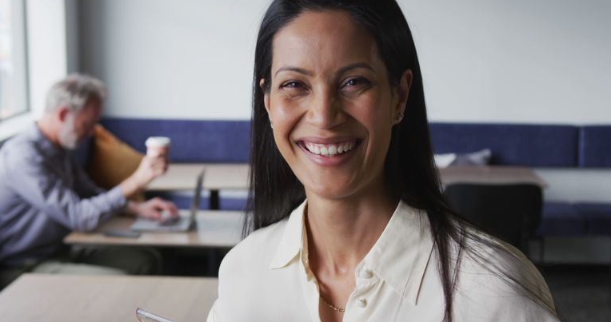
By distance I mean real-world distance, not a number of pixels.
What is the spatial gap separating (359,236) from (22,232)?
3002mm

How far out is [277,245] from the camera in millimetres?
1453

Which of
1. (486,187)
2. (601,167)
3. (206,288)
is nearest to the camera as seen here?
(206,288)

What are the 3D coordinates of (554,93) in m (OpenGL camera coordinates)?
(1.60, 0.43, -6.06)

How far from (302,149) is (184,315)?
1669mm

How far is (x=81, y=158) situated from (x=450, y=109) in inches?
93.1

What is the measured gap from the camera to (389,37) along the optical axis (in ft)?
4.12

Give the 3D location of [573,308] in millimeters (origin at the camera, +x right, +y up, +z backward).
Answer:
(1489, -821, -5201)

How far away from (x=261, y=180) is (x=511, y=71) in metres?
4.79

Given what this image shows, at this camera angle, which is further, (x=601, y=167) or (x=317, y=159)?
(x=601, y=167)

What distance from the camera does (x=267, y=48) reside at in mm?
1346

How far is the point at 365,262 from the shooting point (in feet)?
4.32

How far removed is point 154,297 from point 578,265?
3.78 meters

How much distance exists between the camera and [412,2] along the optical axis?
6.00 meters

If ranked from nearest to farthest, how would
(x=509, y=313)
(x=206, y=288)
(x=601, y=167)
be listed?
(x=509, y=313)
(x=206, y=288)
(x=601, y=167)

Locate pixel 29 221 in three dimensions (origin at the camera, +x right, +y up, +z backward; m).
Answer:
(-1.20, -0.26, -4.08)

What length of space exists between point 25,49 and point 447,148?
2.75 m

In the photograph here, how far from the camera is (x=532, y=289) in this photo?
4.04 ft

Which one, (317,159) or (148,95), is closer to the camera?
(317,159)

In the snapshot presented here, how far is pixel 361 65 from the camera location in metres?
1.24

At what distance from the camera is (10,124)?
17.9 feet

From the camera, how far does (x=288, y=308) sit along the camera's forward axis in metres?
1.38

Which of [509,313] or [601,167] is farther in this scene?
[601,167]
